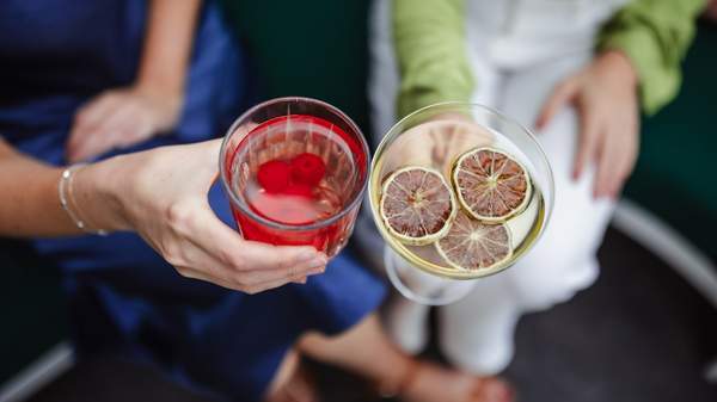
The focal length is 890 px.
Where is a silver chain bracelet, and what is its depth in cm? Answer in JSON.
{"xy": [69, 199], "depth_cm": 50.1}
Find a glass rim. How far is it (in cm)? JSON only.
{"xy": [394, 134], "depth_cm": 49.1}
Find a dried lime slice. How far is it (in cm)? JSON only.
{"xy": [417, 205], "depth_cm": 48.4}
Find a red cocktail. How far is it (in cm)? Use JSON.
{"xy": [295, 173], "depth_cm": 48.4}
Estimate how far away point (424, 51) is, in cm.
62.5
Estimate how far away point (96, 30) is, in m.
0.64
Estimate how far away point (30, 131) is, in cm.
66.4
